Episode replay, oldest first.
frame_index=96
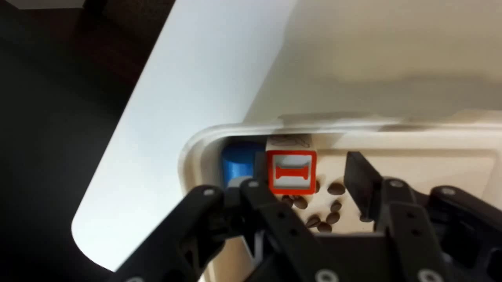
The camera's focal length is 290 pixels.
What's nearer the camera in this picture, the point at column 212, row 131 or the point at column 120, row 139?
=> the point at column 212, row 131
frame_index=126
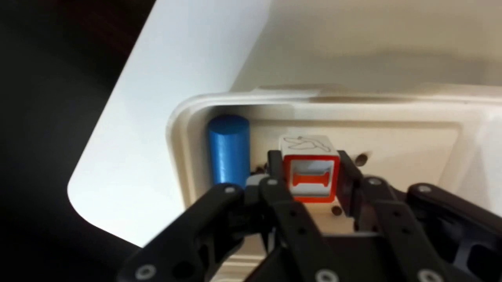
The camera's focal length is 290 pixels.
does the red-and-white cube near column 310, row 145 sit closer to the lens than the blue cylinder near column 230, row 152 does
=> yes
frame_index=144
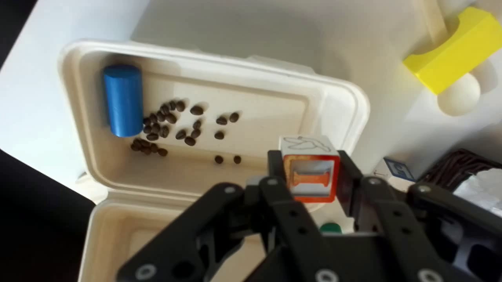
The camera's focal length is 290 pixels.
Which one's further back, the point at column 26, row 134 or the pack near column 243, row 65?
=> the point at column 26, row 134
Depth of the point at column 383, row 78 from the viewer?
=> roughly 0.260 meters
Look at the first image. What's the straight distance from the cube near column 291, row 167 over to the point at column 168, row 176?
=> roughly 0.104 meters
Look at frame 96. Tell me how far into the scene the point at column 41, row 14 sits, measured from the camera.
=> roughly 0.678 meters
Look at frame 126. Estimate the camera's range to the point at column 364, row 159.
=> roughly 0.224 meters
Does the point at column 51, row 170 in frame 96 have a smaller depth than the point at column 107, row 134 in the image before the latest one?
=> no
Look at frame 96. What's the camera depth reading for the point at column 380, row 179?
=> roughly 0.131 meters
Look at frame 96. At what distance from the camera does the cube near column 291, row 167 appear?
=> roughly 0.169 meters
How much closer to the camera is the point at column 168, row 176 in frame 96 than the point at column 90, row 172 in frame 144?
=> 0.051 meters
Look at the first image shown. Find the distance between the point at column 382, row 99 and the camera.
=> roughly 0.181 meters
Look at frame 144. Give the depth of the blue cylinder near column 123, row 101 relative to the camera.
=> roughly 0.246 meters
